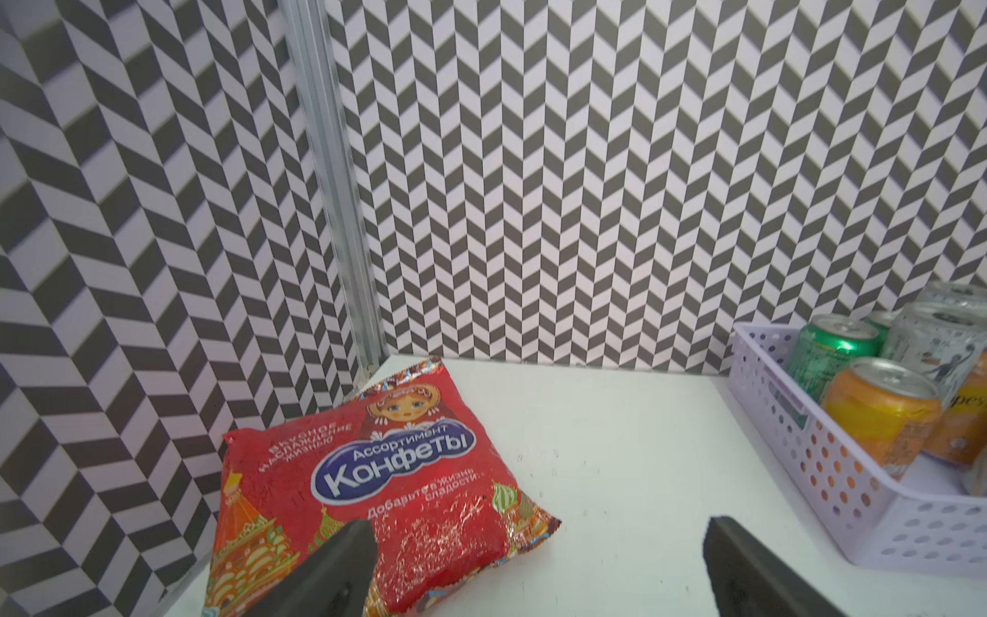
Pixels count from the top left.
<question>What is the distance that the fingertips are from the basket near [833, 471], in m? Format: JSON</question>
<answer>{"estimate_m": 0.324}</answer>
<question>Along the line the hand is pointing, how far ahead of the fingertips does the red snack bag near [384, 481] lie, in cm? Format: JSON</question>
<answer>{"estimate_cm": 12.8}</answer>
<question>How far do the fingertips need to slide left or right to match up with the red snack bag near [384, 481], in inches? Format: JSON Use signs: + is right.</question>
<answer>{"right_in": -4.3}</answer>
